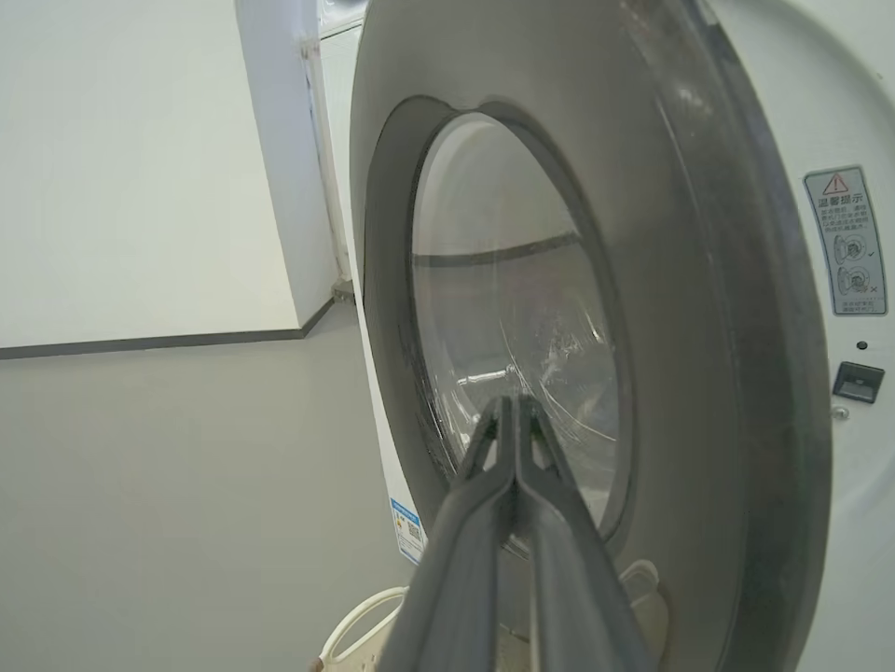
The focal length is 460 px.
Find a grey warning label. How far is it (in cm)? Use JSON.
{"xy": [846, 241], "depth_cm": 23.5}
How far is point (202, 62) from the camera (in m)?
1.314
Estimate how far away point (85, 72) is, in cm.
126.8
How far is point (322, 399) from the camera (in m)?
1.203
